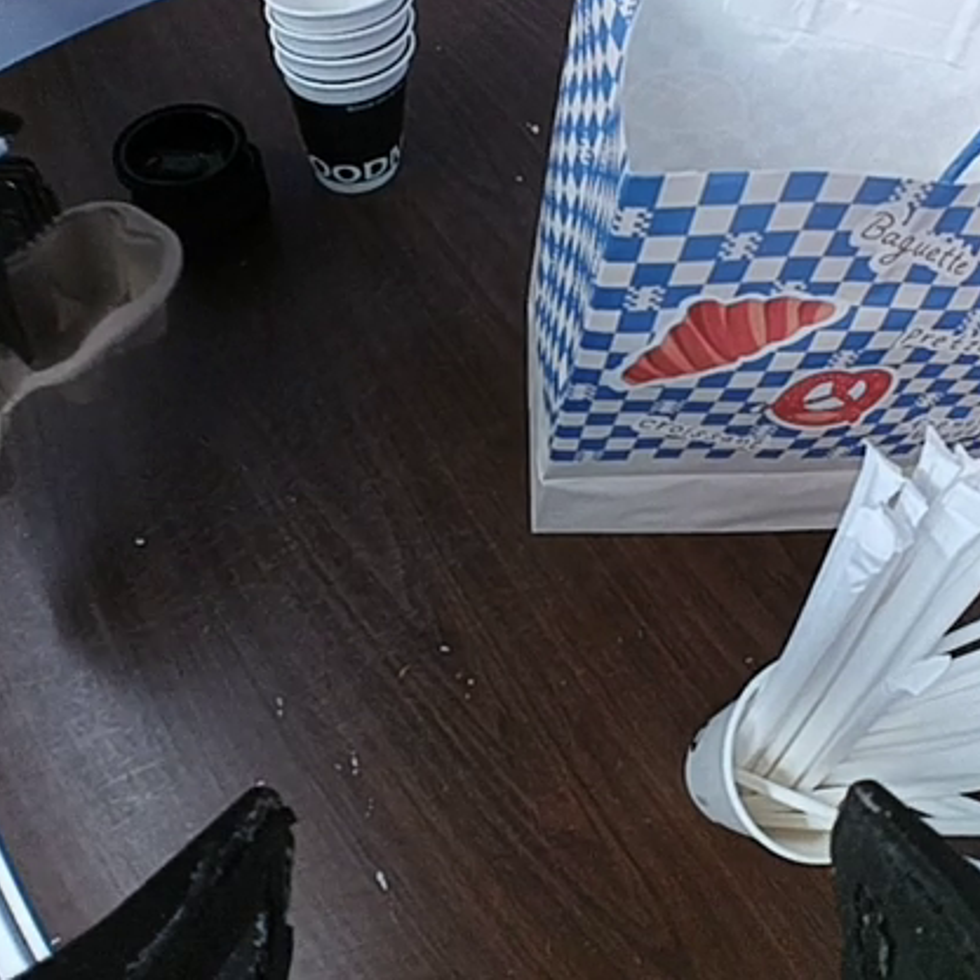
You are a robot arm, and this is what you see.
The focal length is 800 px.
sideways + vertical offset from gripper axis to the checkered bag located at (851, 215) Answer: right: 8 centimeters, up: 5 centimeters
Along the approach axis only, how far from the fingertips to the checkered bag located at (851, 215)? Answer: roughly 15 centimeters
